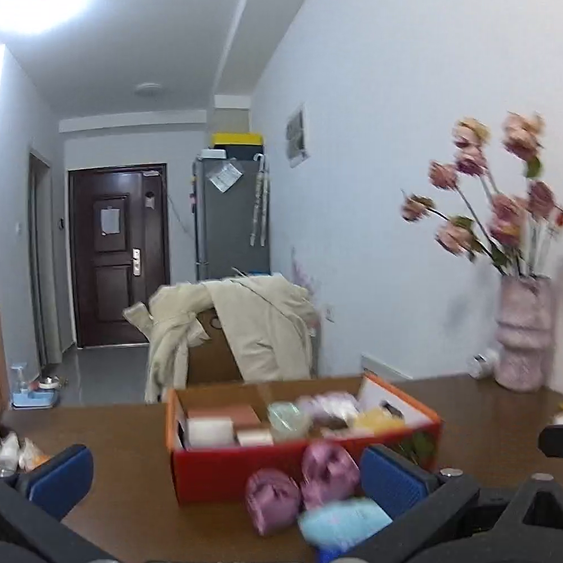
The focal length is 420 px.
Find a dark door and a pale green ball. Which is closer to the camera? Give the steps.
Dark door: pixel (118, 251), depth ≈ 463.4 cm
Pale green ball: pixel (287, 420), depth ≈ 55.0 cm
Comparison: 55.0 < 463.4
Answer: pale green ball
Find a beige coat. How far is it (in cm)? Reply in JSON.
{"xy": [247, 324], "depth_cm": 128.5}
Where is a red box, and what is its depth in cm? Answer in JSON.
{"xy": [230, 476], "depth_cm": 43.1}
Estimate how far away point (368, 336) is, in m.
1.67
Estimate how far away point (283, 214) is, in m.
2.75
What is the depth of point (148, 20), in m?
2.19
